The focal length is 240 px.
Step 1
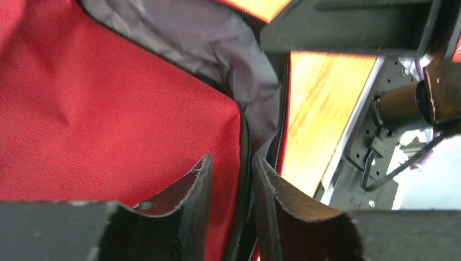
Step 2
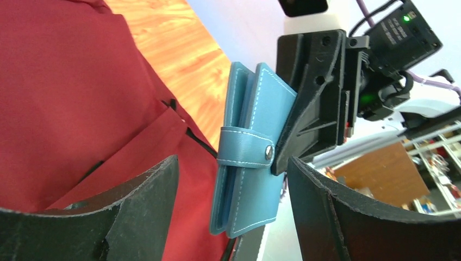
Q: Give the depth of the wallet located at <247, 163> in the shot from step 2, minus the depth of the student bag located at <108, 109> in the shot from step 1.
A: -0.024 meters
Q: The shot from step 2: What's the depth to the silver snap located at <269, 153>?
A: 0.155 meters
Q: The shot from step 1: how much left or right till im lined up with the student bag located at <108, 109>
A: 0.086 meters left
